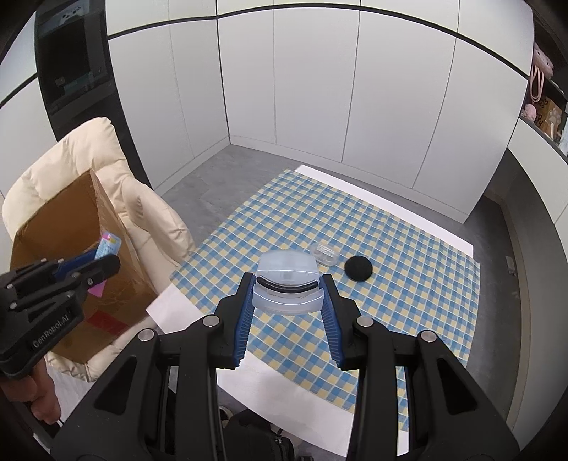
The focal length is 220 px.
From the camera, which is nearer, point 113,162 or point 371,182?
point 113,162

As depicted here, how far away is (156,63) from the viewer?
2.521 ft

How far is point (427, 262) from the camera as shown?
39.7cm

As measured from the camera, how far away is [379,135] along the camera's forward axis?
1.054 meters

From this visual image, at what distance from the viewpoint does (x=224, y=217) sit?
1.120m

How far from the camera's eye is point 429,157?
96.6cm

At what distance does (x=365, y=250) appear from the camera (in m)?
0.425

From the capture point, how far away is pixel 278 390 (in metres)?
0.255

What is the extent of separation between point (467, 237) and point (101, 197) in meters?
1.653

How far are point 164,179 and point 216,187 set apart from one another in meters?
0.352

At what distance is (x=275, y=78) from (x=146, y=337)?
4.507 feet

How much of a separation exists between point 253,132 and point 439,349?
5.282 ft

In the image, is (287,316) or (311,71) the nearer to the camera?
(287,316)

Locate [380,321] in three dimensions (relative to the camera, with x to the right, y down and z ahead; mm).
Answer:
(165, 168, 324)

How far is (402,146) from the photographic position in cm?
101.8

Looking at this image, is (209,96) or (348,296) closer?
(348,296)

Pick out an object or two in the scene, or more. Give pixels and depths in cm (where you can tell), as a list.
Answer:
- white table [284, 383]: 26.2 cm
- checked cloth [391, 248]: 42.4 cm
- dark band [288, 288]
- box [64, 231]
- small clear container [325, 254]

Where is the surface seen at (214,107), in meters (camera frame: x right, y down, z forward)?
(-0.497, -0.818, 1.328)
